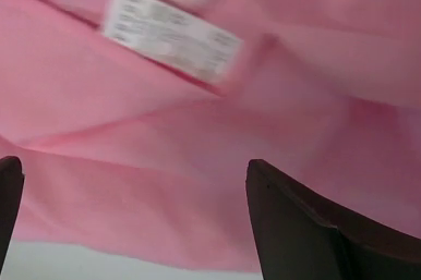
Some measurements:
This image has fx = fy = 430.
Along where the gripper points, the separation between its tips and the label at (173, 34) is 4 in.
